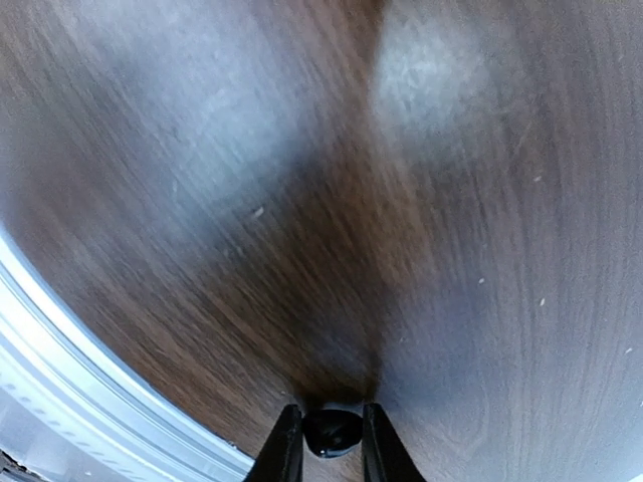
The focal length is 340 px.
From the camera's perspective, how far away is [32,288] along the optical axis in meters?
0.08

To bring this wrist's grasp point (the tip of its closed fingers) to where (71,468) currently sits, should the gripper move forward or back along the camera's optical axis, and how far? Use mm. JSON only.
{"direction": "forward", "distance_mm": 102}

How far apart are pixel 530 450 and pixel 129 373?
0.592 ft

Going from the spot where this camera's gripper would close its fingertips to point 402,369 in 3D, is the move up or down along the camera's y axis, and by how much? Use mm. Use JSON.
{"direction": "up", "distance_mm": 20}

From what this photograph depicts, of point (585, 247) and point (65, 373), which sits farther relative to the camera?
point (65, 373)

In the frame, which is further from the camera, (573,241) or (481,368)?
(481,368)

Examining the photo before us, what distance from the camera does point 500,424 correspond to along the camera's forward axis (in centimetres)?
10.5

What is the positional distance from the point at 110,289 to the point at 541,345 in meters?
0.12

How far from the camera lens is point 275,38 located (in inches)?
1.76

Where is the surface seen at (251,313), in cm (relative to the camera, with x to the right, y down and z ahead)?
(-1.7, 1.7, 7.5)

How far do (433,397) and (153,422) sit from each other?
0.358 ft

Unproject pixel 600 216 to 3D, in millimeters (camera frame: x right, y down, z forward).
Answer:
(60, -5, 58)

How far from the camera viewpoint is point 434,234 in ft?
0.20

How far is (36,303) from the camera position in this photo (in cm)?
8.1

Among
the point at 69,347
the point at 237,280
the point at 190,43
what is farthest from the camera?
the point at 69,347

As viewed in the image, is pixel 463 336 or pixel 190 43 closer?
pixel 190 43

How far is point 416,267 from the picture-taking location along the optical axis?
2.60 inches

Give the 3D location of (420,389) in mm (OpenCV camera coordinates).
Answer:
(27, 43, 89)

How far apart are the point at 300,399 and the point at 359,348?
2.9 centimetres

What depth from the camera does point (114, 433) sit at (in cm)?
12.8

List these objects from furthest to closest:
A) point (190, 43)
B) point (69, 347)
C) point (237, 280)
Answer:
point (69, 347), point (237, 280), point (190, 43)

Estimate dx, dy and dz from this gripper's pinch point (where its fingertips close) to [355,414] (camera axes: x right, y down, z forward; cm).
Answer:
(0.7, -0.1, 0.3)

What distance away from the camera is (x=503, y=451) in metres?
0.12

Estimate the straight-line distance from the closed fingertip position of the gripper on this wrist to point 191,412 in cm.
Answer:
5.2

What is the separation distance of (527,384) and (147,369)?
121 millimetres

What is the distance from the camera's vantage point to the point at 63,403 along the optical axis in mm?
117

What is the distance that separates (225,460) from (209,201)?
13.1cm
